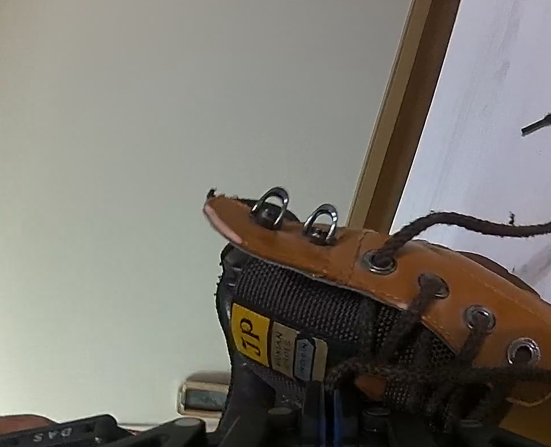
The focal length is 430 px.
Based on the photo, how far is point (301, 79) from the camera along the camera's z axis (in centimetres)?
150.5

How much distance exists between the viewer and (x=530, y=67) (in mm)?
235

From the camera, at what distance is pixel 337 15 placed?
1450mm

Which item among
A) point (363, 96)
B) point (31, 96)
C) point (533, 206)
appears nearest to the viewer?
point (533, 206)

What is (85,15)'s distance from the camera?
4.010ft

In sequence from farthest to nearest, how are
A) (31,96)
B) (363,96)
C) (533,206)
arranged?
(363,96) → (31,96) → (533,206)

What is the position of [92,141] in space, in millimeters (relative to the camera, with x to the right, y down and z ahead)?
(-635, -303, 1377)

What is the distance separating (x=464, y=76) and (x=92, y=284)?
5.047ft

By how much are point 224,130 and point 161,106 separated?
24.3 cm

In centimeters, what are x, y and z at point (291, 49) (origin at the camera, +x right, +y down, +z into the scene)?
(4.3, -63.4, 145.6)

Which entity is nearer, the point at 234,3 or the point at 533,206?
the point at 533,206

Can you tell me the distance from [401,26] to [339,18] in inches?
10.53

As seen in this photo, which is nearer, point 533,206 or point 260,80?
point 533,206

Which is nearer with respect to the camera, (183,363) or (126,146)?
(126,146)

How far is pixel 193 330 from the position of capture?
5.674 feet

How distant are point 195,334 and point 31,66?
1.25 metres

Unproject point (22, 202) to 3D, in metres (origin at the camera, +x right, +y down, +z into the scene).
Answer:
(-0.922, -0.116, 1.359)

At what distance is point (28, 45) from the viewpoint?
1.20 m

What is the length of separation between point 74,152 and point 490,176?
55.45 inches

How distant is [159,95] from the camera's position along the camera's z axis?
1.39m

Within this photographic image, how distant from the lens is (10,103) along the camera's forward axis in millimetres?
1239

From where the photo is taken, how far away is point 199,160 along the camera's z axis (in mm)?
1511

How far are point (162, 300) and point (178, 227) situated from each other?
0.31m
